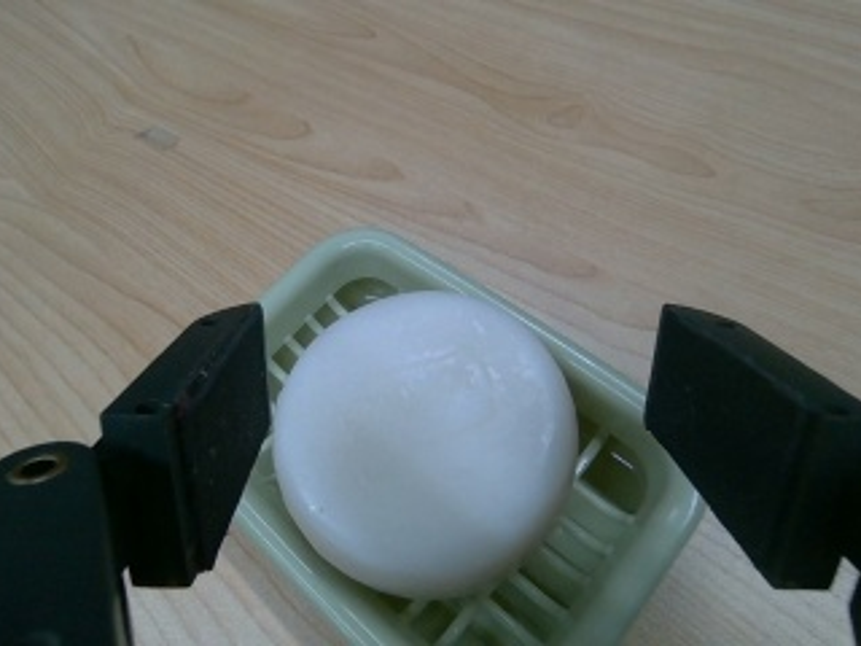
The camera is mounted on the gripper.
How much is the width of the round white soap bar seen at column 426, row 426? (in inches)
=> 2.4 inches
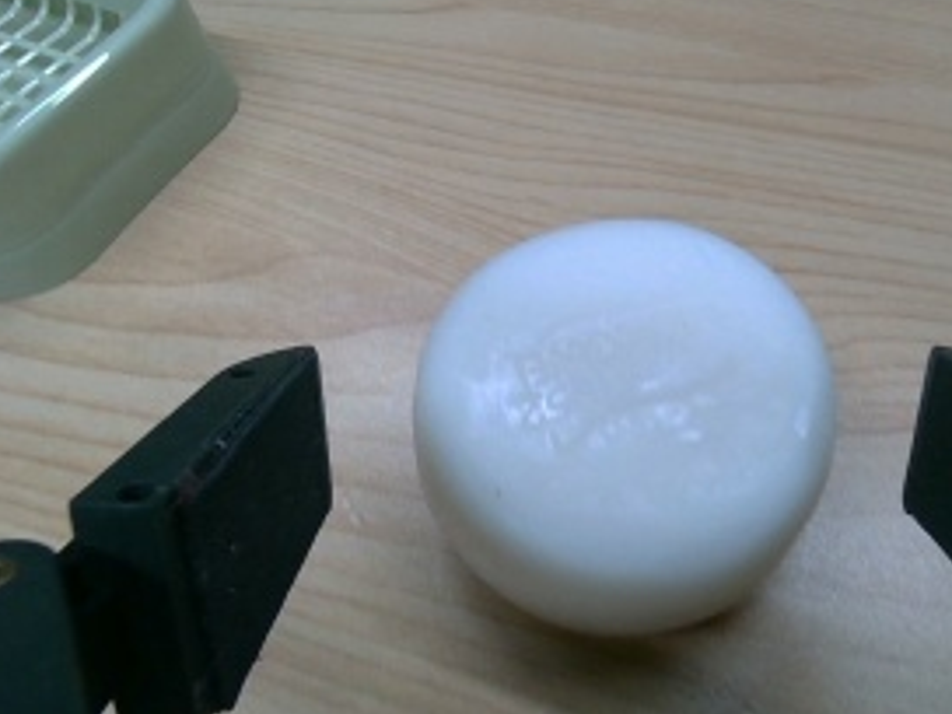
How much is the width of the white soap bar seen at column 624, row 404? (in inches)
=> 2.4 inches
